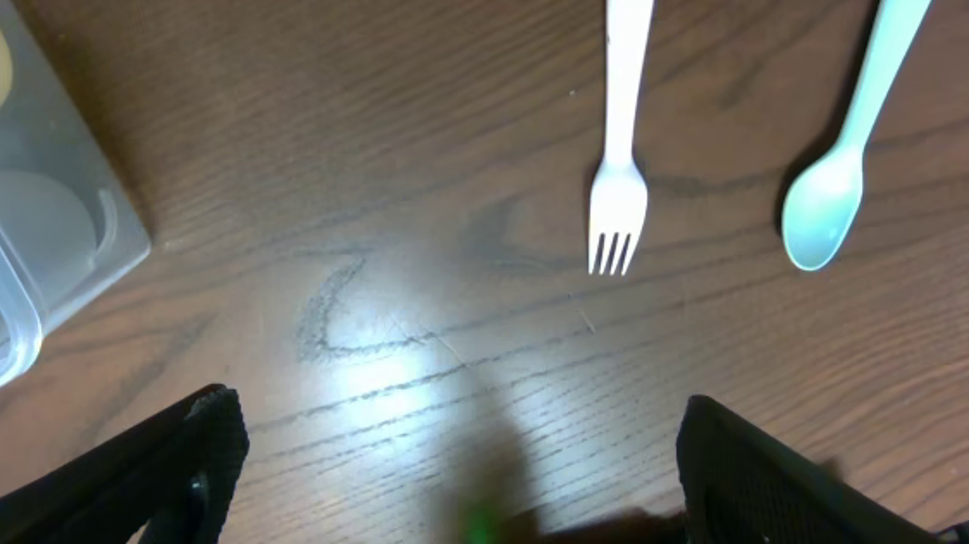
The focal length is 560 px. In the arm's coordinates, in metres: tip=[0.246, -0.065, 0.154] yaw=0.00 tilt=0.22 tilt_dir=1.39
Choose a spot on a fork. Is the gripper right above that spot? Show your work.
Fork: at (620, 191)
Spot straight below the gripper: (440, 228)
Error right in the image ≈ 0.079 m
Error up in the image ≈ 0.019 m
Image right, in the arm's axes = (cos(yaw), sin(yaw)) = (cos(0.00), sin(0.00)) = (1.000, 0.000)
Image up, in the arm's axes = (-sin(yaw), cos(yaw)) = (0.000, 1.000)
Move = error right × image right + error up × image up = 0.079 × (1.000, 0.000) + 0.019 × (0.000, 1.000) = (0.079, 0.019) m
New position = tip + move = (0.246, -0.065) + (0.079, 0.019) = (0.325, -0.046) m
Distance to move = √(0.079² + 0.019²) = 0.081 m
Lined up (within 0.02 m)? 0.081 ≥ 0.02, so no
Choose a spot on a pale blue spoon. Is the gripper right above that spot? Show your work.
Pale blue spoon: at (827, 190)
Spot straight below the gripper: (440, 228)
Error right in the image ≈ 0.172 m
Error up in the image ≈ 0.021 m
Image right, in the arm's axes = (cos(yaw), sin(yaw)) = (cos(0.00), sin(0.00)) = (1.000, 0.000)
Image up, in the arm's axes = (-sin(yaw), cos(yaw)) = (0.000, 1.000)
Move = error right × image right + error up × image up = 0.172 × (1.000, 0.000) + 0.021 × (0.000, 1.000) = (0.172, 0.021) m
New position = tip + move = (0.246, -0.065) + (0.172, 0.021) = (0.418, -0.044) m
Distance to move = √(0.172² + 0.021²) = 0.173 m
Lined up (within 0.02 m)? 0.173 ≥ 0.02, so no
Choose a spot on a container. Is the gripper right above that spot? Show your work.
Container: at (28, 236)
Spot straight below the gripper: (440, 228)
Error right in the image ≈ -0.140 m
Error up in the image ≈ 0.011 m
Image right, in the arm's axes = (cos(yaw), sin(yaw)) = (cos(0.00), sin(0.00)) = (1.000, 0.000)
Image up, in the arm's axes = (-sin(yaw), cos(yaw)) = (0.000, 1.000)
Move = error right × image right + error up × image up = -0.140 × (1.000, 0.000) + 0.011 × (0.000, 1.000) = (-0.140, 0.011) m
New position = tip + move = (0.246, -0.065) + (-0.140, 0.011) = (0.106, -0.054) m
Distance to move = √((-0.140)² + 0.011²) = 0.140 m
Lined up (within 0.02 m)? 0.140 ≥ 0.02, so no
